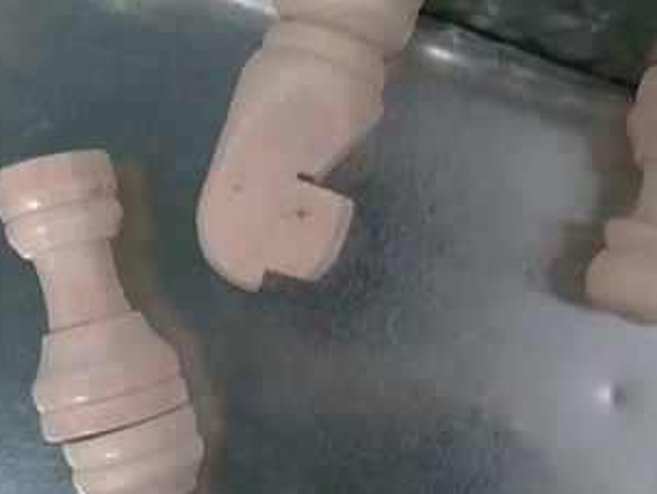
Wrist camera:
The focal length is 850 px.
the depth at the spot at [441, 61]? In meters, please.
0.11 meters

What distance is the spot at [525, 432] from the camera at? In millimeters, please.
107 millimeters

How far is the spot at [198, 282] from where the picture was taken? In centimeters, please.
11 centimeters

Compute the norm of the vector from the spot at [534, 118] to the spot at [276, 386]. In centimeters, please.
5 centimeters

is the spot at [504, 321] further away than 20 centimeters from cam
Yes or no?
no

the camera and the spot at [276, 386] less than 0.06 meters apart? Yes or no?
no

